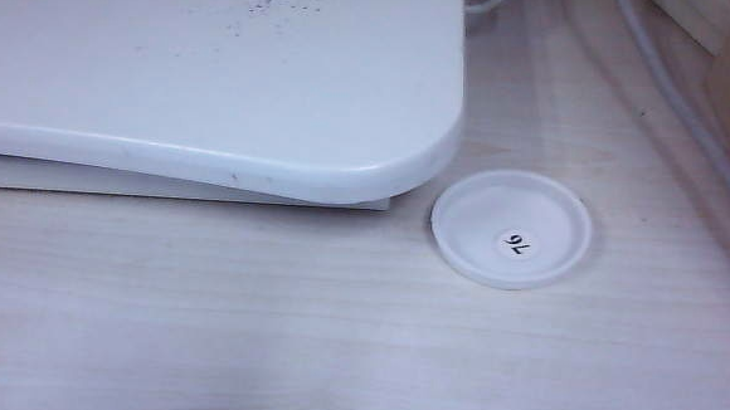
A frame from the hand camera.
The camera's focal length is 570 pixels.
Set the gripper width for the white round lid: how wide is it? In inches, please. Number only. 2.7
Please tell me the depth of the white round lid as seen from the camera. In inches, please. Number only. 10.4
